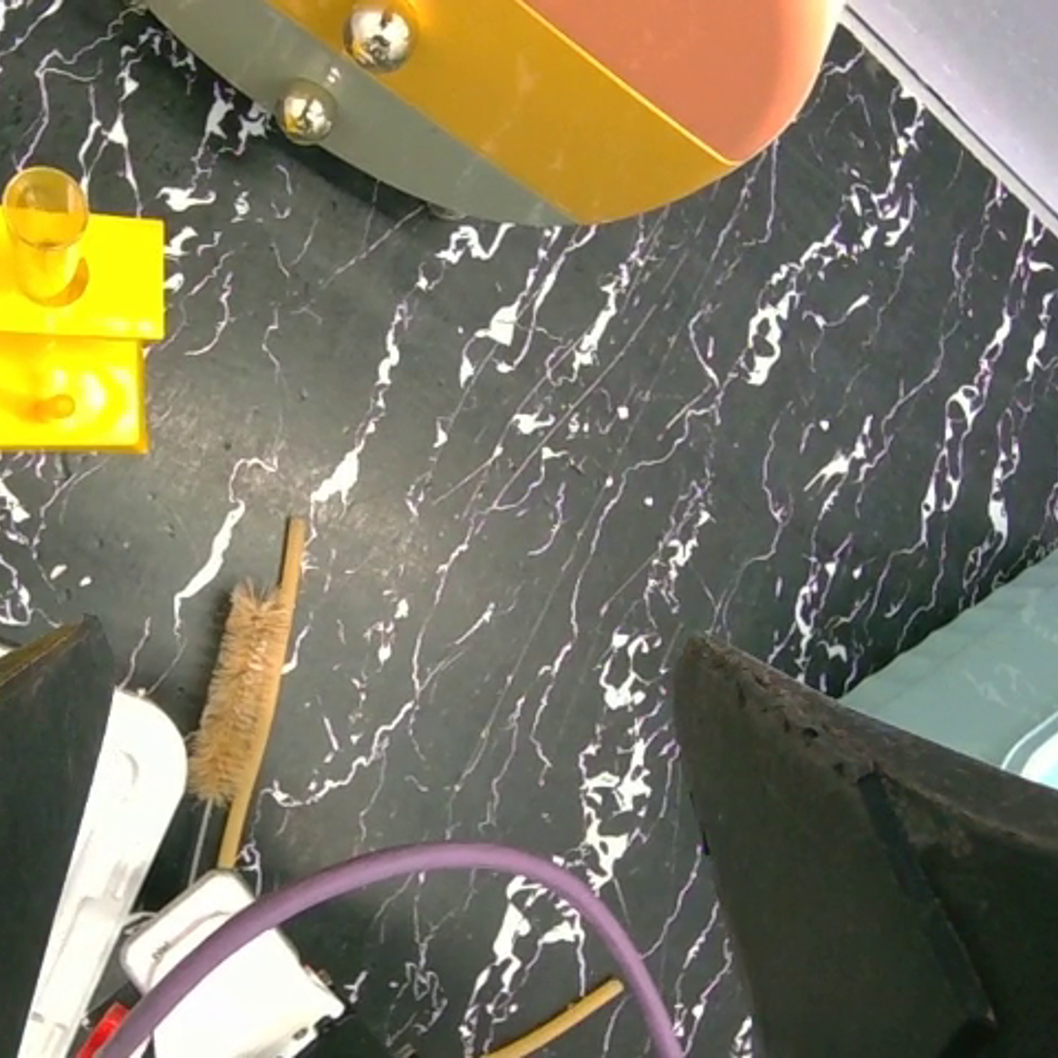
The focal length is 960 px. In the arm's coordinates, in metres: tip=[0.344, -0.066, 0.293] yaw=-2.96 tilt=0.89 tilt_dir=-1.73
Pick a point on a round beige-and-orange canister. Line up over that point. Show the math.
Round beige-and-orange canister: pixel (541, 67)
Spot straight below the gripper: (141, 544)
Gap right in the image ≈ 0.095 m
Gap up in the image ≈ 0.150 m
Image right, in the arm's axes = (cos(yaw), sin(yaw)) = (cos(-2.96), sin(-2.96)) = (-0.984, -0.181)
Image up, in the arm's axes = (-sin(yaw), cos(yaw)) = (0.181, -0.984)
Move = gap right × image right + gap up × image up = 0.095 × (-0.984, -0.181) + 0.150 × (0.181, -0.984) = (-0.066, -0.165) m
Target = tip + move = (0.344, -0.066) + (-0.066, -0.165) = (0.278, -0.231) m
Length of the move = √((-0.066)² + (-0.165)²) = 0.178 m
Lined up already (within 0.02 m)? 0.178 ≥ 0.02, so no
